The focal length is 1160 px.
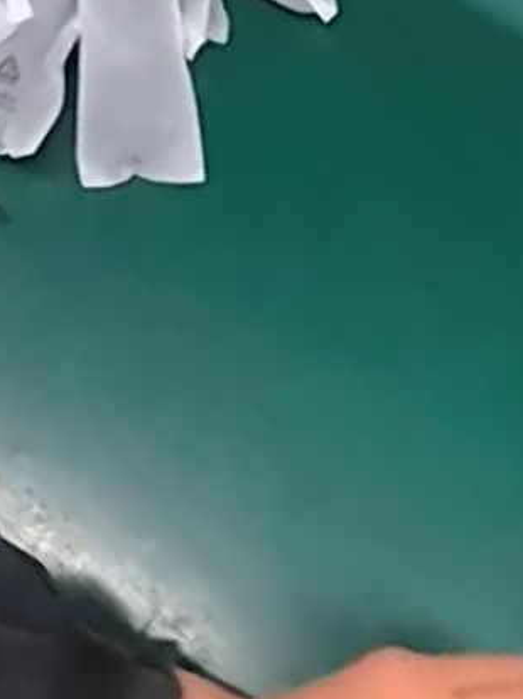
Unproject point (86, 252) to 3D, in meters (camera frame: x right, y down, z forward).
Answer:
(-0.088, -0.049, 0.585)

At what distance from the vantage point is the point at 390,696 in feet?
1.22

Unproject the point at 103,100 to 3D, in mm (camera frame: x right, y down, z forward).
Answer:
(-77, -121, 564)

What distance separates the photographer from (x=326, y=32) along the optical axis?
603 mm

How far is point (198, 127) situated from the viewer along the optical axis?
580 millimetres

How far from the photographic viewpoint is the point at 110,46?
0.56 meters

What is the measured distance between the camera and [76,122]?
564 mm

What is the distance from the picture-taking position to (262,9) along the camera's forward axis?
60.2cm

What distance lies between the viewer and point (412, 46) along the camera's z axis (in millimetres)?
613

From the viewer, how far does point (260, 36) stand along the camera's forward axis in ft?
1.98

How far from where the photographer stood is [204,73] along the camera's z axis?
23.28 inches

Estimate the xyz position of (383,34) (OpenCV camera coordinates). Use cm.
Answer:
(6.5, -16.8, 61.2)
